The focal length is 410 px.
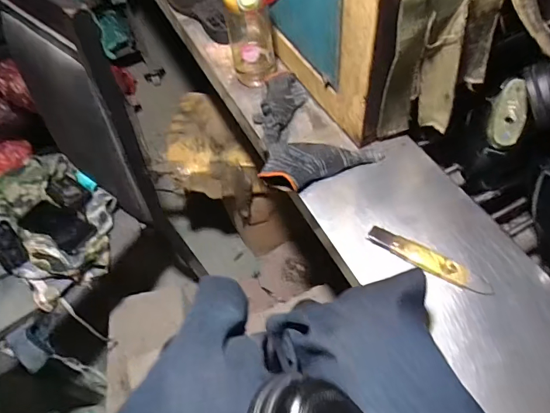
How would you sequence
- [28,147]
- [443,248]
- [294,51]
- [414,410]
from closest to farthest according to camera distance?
[414,410]
[443,248]
[294,51]
[28,147]

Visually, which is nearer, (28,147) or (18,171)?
(18,171)

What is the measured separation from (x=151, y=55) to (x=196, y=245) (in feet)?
3.17

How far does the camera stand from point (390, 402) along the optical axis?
349mm

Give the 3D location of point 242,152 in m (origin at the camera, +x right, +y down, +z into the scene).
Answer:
(-0.081, -0.135, 1.038)

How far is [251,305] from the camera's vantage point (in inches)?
47.63

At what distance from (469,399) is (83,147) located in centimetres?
84.9

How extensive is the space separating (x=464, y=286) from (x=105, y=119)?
63.6cm

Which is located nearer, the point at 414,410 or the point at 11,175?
the point at 414,410

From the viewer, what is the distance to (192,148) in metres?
1.05

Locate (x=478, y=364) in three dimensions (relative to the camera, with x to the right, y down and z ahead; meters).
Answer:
(0.236, 0.183, 0.474)

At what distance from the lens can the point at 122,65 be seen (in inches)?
70.30

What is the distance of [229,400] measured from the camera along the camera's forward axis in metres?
0.36

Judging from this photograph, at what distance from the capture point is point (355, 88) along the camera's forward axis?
0.58 m

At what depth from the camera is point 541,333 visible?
0.48 m

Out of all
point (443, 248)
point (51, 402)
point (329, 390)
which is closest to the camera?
point (329, 390)

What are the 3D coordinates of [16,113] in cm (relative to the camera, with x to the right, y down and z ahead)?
(-80.8, -29.0, 128.3)

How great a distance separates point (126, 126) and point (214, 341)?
0.51 metres

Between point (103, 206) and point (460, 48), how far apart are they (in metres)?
0.75

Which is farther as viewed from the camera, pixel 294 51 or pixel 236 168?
pixel 236 168

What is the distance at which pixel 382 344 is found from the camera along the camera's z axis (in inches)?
14.59

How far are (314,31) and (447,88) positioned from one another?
21.1 centimetres

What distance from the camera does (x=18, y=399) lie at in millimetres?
1143
